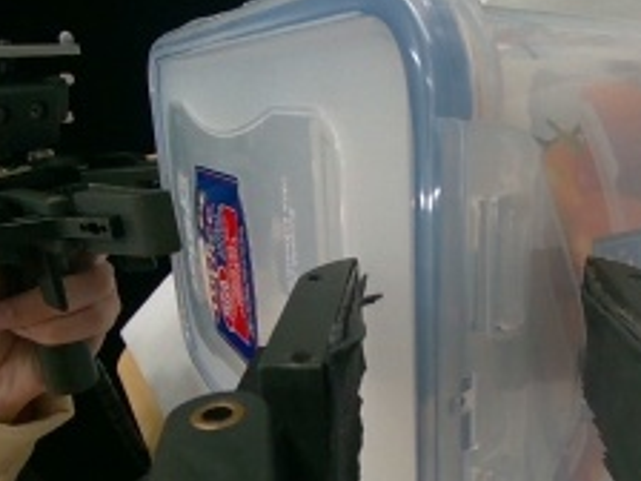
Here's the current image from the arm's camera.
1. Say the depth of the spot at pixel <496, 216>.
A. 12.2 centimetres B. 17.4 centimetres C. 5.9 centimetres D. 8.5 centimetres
D
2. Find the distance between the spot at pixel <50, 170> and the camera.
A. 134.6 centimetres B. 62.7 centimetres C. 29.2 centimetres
C
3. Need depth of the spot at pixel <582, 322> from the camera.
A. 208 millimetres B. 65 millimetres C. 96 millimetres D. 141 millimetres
C
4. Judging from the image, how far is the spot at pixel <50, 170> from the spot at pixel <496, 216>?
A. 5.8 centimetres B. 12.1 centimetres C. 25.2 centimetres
C
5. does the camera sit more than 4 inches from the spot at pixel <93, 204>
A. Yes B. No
A
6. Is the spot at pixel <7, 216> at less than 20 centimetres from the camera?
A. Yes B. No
B
